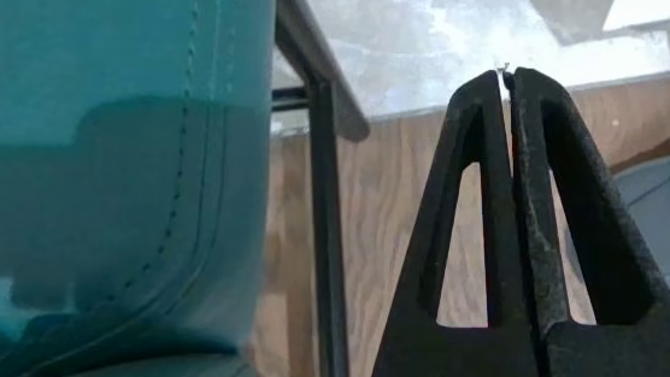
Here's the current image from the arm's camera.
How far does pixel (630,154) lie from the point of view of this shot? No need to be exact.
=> Close to 75cm.
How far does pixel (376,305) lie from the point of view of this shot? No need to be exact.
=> Close to 76cm.
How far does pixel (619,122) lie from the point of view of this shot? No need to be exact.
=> Close to 77cm.
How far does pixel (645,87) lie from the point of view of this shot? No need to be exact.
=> Close to 77cm.
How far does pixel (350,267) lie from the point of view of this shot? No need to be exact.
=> Close to 78cm.
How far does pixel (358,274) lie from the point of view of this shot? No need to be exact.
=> Close to 78cm.
